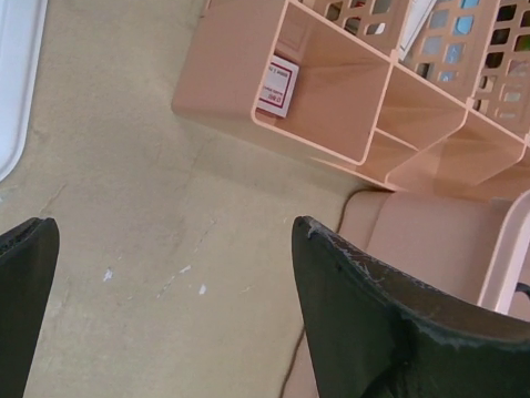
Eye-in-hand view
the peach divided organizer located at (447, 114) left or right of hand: Right.
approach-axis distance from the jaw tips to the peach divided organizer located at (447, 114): 146 millimeters.
